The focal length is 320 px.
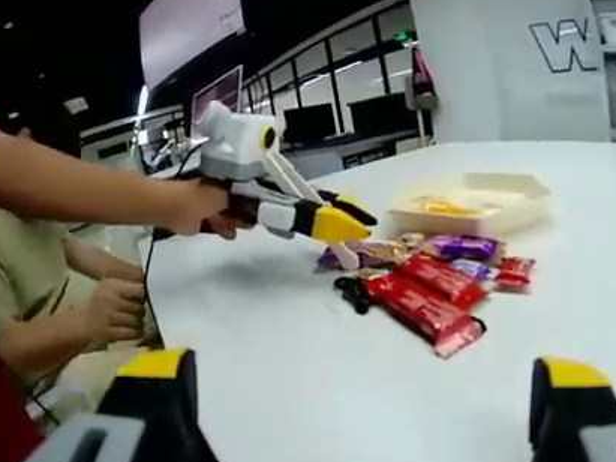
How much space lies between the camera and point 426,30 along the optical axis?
2.288m

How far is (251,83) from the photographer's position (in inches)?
204.57

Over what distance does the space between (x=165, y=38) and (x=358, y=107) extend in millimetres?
2845

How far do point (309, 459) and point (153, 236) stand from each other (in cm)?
58.1

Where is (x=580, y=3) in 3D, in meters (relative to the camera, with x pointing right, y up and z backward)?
(1.998, 1.761, -1.212)

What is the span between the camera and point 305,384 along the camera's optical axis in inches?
6.69

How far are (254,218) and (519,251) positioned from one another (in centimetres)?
25.5

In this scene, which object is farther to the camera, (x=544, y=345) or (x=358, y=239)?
(x=358, y=239)

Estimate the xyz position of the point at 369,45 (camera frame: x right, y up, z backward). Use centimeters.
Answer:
(70.2, 234.4, -343.2)

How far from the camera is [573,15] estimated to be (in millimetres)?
1317

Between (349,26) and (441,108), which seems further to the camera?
(349,26)

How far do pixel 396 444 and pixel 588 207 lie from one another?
37.4cm

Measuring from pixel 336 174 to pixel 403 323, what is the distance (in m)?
0.742

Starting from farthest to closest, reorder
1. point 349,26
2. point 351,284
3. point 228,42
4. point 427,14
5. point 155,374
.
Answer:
point 349,26 → point 427,14 → point 228,42 → point 351,284 → point 155,374

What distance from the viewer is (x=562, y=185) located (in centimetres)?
38.3

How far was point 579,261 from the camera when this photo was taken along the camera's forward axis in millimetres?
192

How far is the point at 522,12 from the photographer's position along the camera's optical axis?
162.9cm

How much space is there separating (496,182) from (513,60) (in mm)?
2416

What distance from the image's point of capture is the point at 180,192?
310 mm

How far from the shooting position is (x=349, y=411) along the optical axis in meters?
0.143

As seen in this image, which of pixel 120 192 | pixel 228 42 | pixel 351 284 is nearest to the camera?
pixel 351 284

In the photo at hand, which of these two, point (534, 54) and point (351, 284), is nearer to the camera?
point (351, 284)

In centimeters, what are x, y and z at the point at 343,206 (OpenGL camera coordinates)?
(3.7, 2.5, -31.8)
